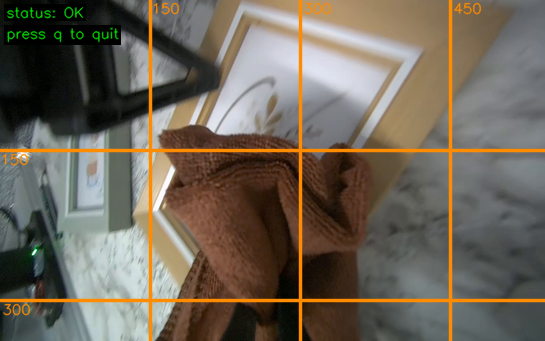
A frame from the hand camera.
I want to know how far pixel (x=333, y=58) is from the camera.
Around 0.101 metres.
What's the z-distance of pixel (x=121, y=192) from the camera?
Around 0.201 metres.
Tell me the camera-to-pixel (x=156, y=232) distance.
Around 0.160 metres.
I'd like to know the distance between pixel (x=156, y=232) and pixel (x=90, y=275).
Around 0.178 metres.
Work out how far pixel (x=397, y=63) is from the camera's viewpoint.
Around 0.087 metres.
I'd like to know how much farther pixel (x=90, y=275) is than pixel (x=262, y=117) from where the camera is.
Around 0.120 metres.
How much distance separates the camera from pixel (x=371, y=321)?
Around 0.092 metres.
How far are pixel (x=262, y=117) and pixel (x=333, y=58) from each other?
Around 0.051 metres.
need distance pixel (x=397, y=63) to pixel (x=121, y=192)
Around 0.251 metres.
